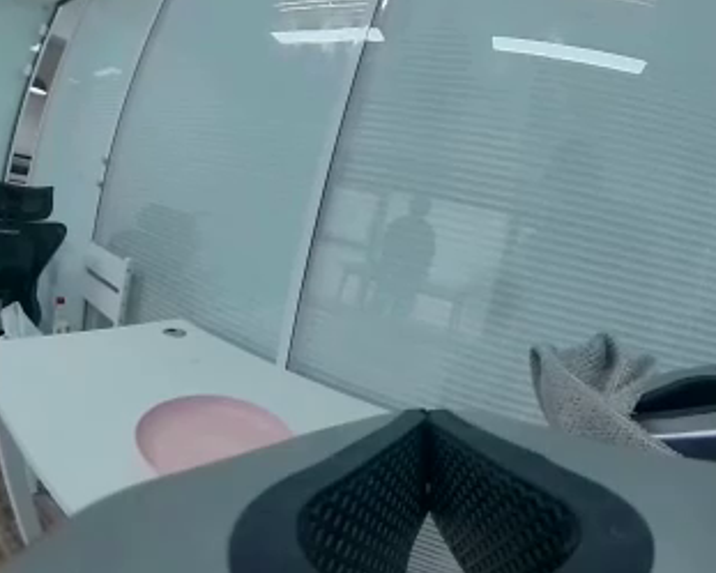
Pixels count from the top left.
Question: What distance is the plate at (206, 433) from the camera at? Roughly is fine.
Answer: Roughly 598 mm

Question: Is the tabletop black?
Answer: No, it's white.

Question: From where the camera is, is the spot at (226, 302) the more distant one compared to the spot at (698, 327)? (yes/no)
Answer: Yes

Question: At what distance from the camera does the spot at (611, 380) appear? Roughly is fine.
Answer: Roughly 130 mm

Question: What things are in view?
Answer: Table, pink plate, chairs, grey cloth, glass partition, gripper.

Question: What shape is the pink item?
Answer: It is round.

